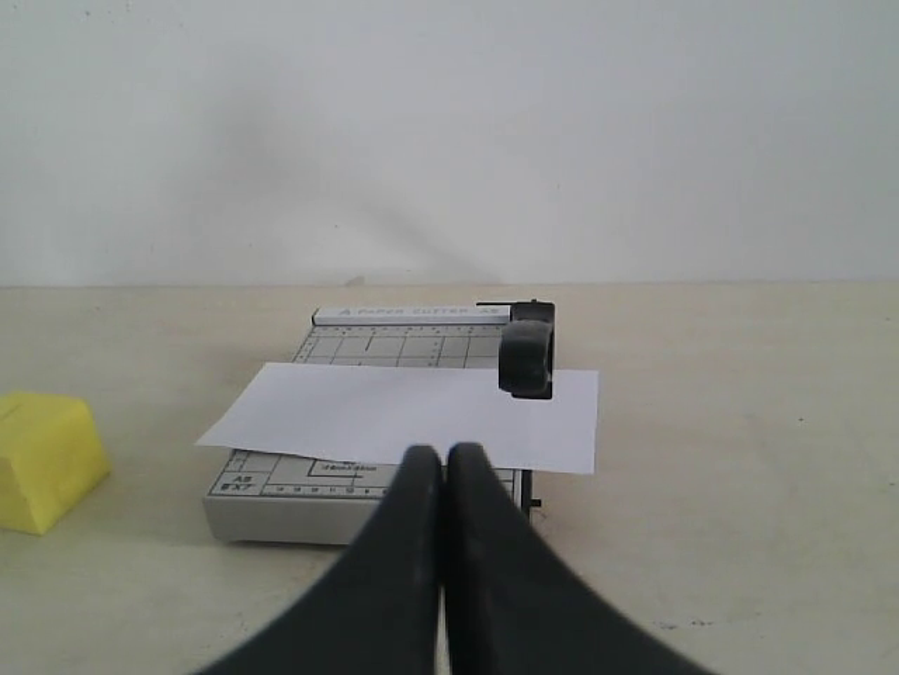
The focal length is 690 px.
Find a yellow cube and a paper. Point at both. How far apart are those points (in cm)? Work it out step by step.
Yellow cube: pixel (54, 460), depth ≈ 43.3 cm
Paper: pixel (342, 414), depth ≈ 45.3 cm
Offset across the image ≈ 17.6 cm
Depth offset = 45.3 − 43.3 = 2.0 cm
Distance = √(offset across the image² + depth offset²) = √(17.6² + 2.0²) = 17.7 cm
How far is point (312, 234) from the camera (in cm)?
72.0
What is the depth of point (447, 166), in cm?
66.4
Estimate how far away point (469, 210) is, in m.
0.68
